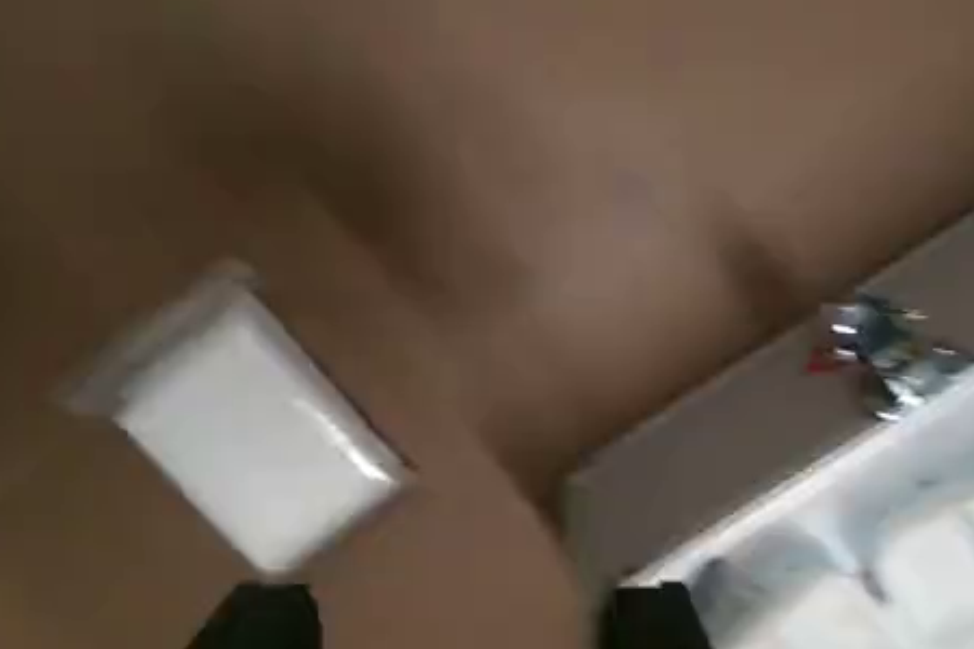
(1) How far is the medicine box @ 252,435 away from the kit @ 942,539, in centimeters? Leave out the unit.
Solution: 25.5
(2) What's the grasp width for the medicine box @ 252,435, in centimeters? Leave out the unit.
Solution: 7.3
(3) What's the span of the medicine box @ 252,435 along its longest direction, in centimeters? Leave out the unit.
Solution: 12.0
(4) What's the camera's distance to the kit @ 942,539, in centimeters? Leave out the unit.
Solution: 27.3
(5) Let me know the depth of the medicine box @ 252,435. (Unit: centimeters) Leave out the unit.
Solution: 33.4
